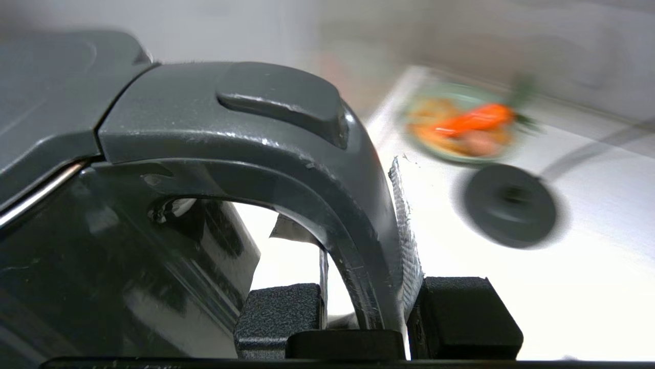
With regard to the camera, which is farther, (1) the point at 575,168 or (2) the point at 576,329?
(1) the point at 575,168

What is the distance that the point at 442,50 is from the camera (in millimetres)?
601

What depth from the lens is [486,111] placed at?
0.569 m

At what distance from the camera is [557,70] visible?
21.18 inches

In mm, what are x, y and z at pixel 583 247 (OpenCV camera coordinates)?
(358, 83, 453)

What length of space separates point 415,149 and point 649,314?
1.217ft

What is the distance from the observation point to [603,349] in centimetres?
36.9

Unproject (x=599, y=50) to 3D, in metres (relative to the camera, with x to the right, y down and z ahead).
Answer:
(0.414, -0.207, 0.494)

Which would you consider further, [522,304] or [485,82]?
[485,82]

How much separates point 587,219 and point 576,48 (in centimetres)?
26.3

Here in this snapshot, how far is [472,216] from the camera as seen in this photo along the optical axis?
48.2cm

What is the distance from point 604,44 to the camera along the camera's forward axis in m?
0.485

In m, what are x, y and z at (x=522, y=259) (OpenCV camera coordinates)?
(0.265, 0.097, 0.443)

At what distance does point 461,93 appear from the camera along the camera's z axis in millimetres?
621

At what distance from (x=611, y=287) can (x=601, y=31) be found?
36.4cm

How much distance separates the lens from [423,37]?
1.953 ft

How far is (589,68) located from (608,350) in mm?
412

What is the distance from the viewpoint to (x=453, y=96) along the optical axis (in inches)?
24.34

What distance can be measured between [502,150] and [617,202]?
0.181 m

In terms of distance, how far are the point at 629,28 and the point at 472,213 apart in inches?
13.34
